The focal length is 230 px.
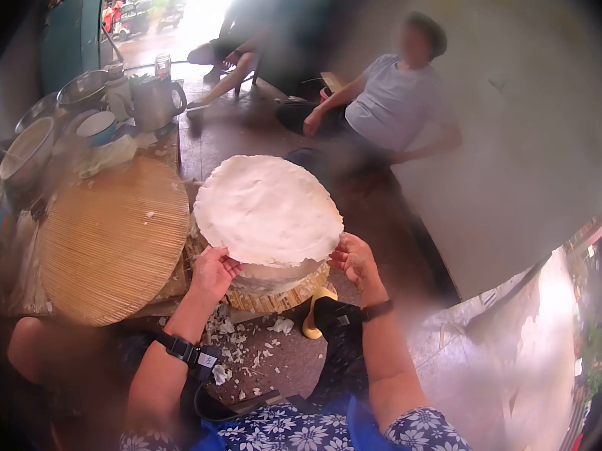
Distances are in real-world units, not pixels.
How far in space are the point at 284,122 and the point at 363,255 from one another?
2.782 ft

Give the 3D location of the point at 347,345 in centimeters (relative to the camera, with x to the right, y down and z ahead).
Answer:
(9.7, 25.2, 43.0)

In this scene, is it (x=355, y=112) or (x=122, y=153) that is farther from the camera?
(x=355, y=112)

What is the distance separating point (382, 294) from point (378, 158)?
0.900 m

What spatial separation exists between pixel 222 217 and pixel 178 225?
4.07 inches

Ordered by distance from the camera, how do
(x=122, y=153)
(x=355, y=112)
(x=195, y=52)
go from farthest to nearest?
(x=195, y=52), (x=355, y=112), (x=122, y=153)

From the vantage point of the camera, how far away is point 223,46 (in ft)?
4.320

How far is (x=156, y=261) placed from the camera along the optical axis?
0.369m

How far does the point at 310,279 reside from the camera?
0.659m

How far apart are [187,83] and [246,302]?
1886 mm

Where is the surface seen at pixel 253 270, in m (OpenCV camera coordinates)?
(-0.104, 0.098, 0.488)

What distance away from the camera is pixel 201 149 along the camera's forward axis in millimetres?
1165

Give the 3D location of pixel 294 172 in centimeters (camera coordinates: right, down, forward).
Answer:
(-2.0, -14.9, 63.2)

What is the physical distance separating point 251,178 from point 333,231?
247 millimetres

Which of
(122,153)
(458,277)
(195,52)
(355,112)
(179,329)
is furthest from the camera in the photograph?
(195,52)

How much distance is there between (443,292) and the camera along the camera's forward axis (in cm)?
106.6

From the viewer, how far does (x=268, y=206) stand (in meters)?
0.538

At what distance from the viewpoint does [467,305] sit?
1149mm

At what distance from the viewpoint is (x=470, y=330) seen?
105.2cm

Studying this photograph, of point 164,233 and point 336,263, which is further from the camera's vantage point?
point 336,263

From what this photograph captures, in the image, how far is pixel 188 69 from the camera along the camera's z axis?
1.620 meters

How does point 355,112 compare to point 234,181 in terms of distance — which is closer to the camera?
point 234,181

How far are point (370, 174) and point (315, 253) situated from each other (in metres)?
0.909
